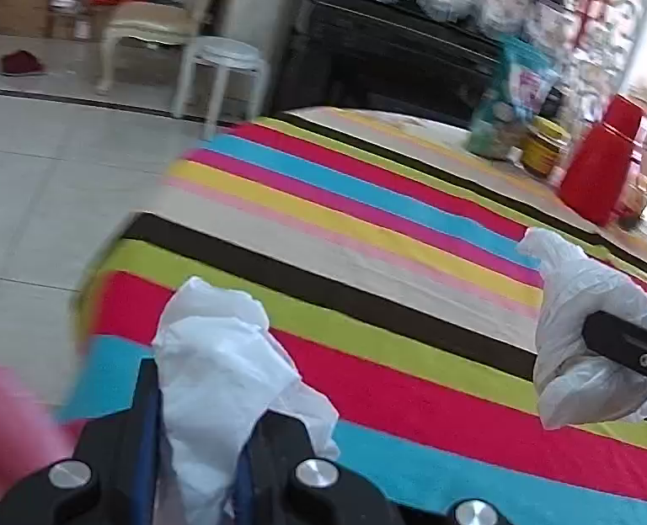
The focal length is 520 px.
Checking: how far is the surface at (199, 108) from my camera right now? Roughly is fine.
Its depth is about 269 centimeters.
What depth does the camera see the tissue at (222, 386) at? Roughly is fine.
I'd say 10 centimeters.
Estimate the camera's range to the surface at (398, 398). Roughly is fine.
Depth: 38 centimeters.
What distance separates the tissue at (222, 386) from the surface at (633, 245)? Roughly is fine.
~103 centimeters
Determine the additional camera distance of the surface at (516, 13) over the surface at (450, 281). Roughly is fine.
Approximately 193 centimeters.
